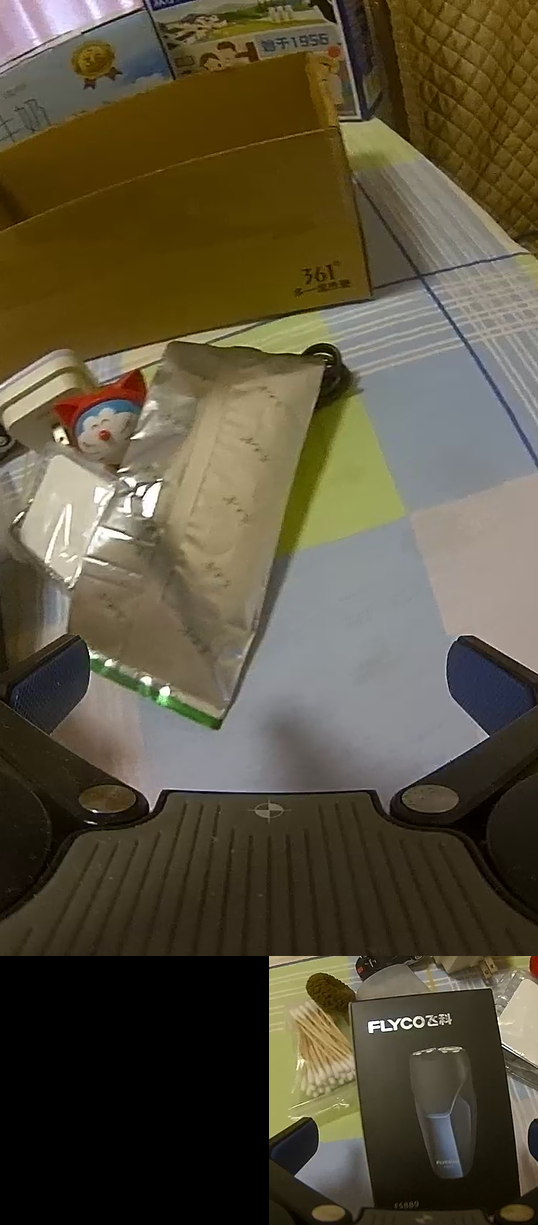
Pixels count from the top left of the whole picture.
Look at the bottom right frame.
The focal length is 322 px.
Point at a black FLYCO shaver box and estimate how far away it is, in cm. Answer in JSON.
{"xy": [432, 1089], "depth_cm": 16.1}
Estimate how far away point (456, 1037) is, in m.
0.168
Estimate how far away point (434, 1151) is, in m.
0.155
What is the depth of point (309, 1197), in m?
0.065
